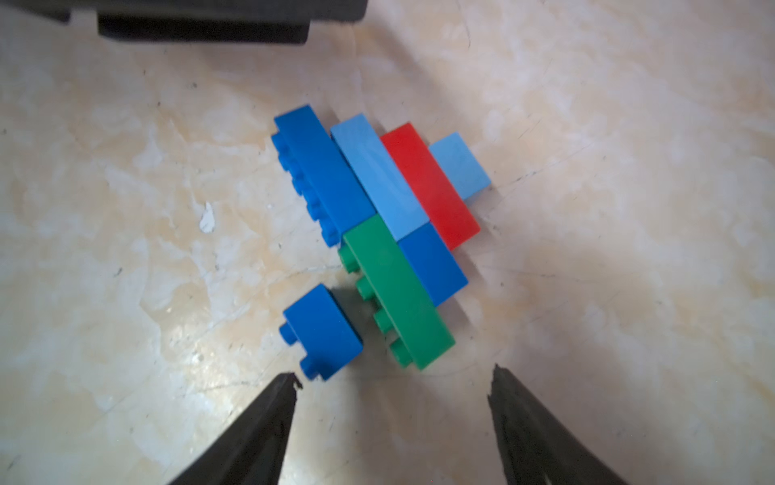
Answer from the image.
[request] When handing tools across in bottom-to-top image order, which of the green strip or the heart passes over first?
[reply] the green strip
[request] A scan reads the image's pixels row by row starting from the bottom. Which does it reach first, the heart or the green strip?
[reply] the green strip
